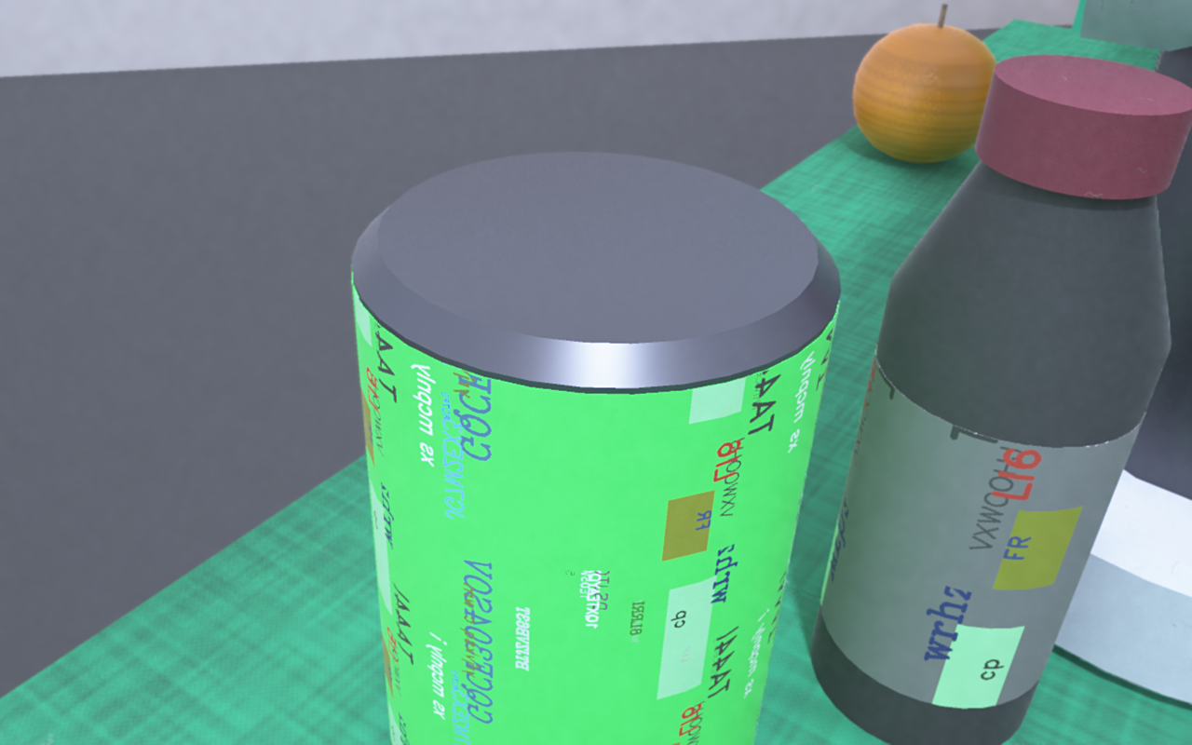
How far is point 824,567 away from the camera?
0.263 meters

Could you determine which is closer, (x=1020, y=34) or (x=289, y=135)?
(x=1020, y=34)

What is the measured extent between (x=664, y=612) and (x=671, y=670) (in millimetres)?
14

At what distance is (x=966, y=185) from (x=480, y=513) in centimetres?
9.8

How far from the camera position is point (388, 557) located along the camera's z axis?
17.1cm

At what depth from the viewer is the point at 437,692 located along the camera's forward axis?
17.4 cm

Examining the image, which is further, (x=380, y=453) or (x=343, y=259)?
(x=343, y=259)

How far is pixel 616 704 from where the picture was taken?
165 mm

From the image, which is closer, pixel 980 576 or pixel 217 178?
pixel 980 576

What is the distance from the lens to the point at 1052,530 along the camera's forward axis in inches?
7.28

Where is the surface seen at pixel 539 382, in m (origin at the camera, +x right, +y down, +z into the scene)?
(-0.007, 0.001, 0.133)

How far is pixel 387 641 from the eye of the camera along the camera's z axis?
0.610 ft

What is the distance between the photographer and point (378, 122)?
285.3 centimetres

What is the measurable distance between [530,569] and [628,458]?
0.95 inches

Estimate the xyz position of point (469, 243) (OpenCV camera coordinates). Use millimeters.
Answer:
(-18, -19, 156)

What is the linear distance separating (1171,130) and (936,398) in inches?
2.10

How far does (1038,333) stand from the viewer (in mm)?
167
